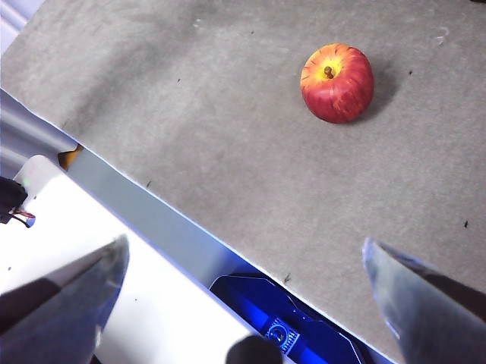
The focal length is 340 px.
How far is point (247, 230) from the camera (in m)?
0.368
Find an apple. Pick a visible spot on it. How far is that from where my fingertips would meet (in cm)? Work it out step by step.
Where the fingertips would meet: pixel (248, 246), depth ~ 13.4 cm
Apple: pixel (336, 77), depth ~ 32.1 cm
Forward = object depth - fingertip depth = 32.1 - 13.4 = 18.7 cm
Right of the fingertips ~ 8.2 cm
Down from the fingertips ~ -12.3 cm
Straight-line distance = sqrt(forward**2 + right**2 + down**2) = sqrt(18.7**2 + 8.2**2 + (-12.3)**2) = 23.8 cm
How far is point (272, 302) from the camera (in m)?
1.001
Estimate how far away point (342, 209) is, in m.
0.338
